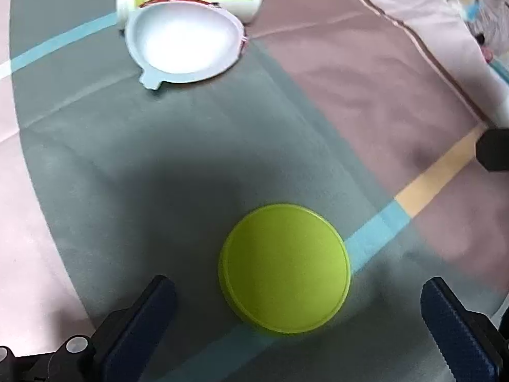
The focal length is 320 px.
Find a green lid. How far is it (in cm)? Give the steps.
Pixel: (285, 267)
Edges: (237, 223), (332, 318)
Size in the image = √((332 - 237)² + (318 - 223)²) = 134 px
True size ≈ 5.4 cm
Distance = focal length × true size / size in the image = 320 × 5.4 / 134 = 12.9 cm
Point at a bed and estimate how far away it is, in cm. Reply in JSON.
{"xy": [383, 77], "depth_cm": 20.5}
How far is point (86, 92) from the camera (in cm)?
13.6
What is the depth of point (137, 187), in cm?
12.6
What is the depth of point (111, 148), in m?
0.13
